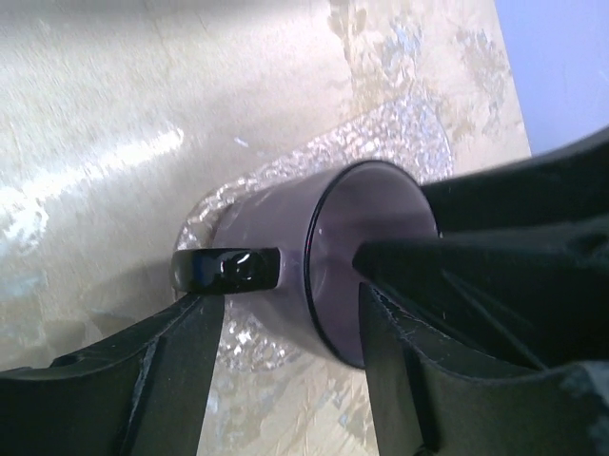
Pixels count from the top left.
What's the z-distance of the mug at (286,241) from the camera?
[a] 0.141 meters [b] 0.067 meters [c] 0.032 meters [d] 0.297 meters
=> a
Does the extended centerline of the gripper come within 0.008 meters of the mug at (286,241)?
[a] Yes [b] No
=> b
